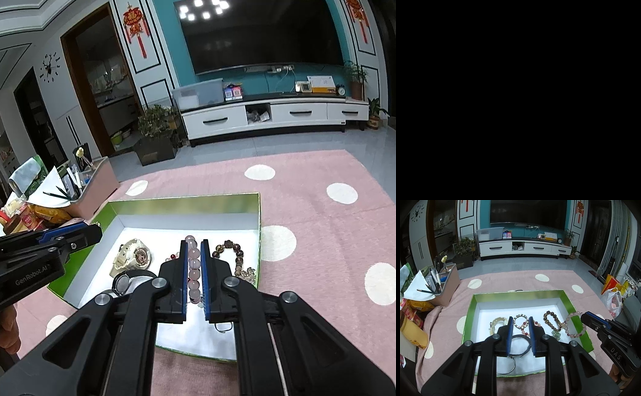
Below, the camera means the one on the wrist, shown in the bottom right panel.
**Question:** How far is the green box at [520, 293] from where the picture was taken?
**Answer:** about 25.7 cm

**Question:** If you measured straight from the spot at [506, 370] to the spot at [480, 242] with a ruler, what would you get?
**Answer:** about 172.9 cm

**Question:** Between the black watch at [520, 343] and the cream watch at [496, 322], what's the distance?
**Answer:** about 9.1 cm

